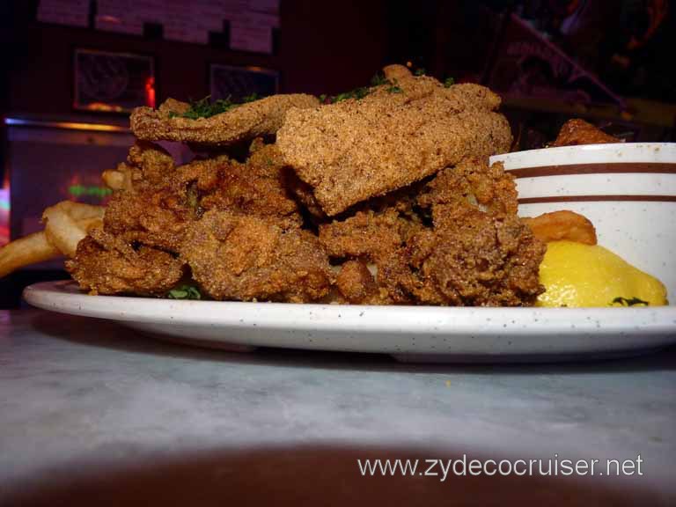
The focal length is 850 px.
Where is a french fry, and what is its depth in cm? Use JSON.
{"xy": [562, 227], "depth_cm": 42.8}
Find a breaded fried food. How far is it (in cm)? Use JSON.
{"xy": [390, 137], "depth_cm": 43.0}
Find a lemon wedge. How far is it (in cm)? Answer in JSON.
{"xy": [594, 278], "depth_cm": 39.6}
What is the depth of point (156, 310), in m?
0.37
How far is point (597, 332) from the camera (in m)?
0.34
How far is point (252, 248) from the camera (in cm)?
40.9
